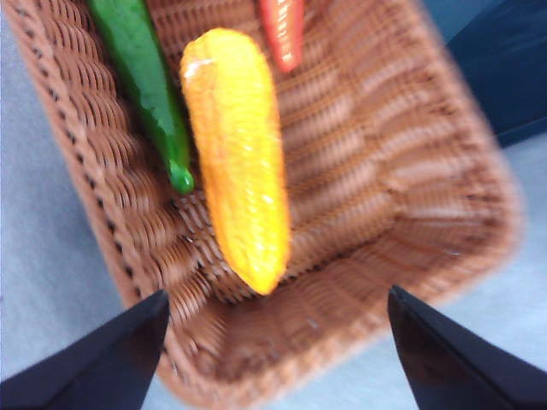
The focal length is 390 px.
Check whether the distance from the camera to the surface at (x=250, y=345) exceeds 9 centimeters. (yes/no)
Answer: Yes
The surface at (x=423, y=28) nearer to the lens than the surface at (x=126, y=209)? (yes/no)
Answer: No
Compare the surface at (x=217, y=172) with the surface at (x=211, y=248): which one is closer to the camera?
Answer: The surface at (x=217, y=172)
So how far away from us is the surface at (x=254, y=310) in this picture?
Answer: 21.5 centimeters
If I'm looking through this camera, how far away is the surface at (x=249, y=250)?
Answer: 19.1 centimeters
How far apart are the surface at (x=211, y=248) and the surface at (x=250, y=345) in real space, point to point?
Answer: 6.4 centimeters
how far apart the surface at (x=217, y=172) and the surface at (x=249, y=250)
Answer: 4.2 centimeters
